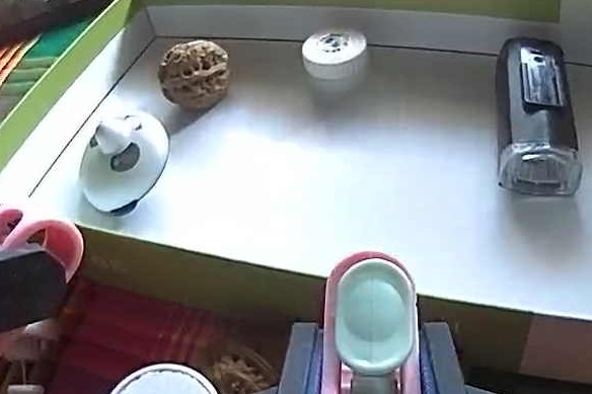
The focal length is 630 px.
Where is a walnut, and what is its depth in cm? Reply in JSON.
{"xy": [195, 71], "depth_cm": 24.5}
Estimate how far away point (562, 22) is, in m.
0.24
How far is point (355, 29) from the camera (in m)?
0.25
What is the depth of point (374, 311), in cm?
11.2
